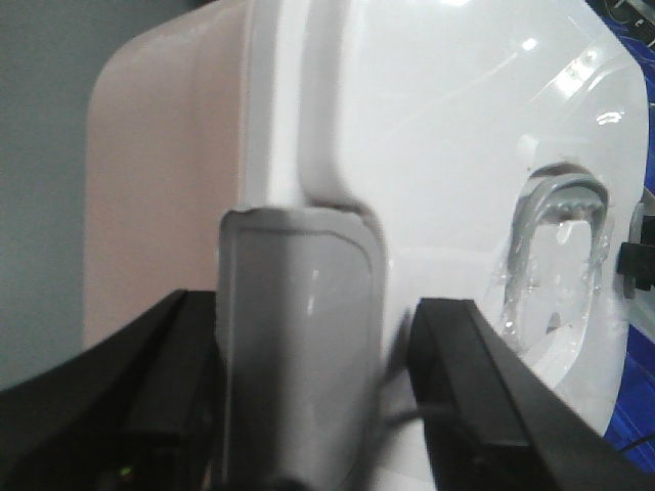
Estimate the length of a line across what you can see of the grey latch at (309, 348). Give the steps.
Actual span ~ 3.1 cm
Opposite edges: (224, 346), (379, 350)
Span in the image = sqrt((379 - 224)**2 + (350 - 346)**2) = 155 px
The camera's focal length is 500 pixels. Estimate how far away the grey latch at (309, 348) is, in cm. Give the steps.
Depth = focal length * actual span / span in the image = 500 * 3.1 / 155 = 10.0 cm
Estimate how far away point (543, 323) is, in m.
0.181
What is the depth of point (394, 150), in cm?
11.4
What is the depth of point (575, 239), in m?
0.188
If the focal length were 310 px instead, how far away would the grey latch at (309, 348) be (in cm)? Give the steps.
Depth = focal length * actual span / span in the image = 310 * 3.1 / 155 = 6.2 cm
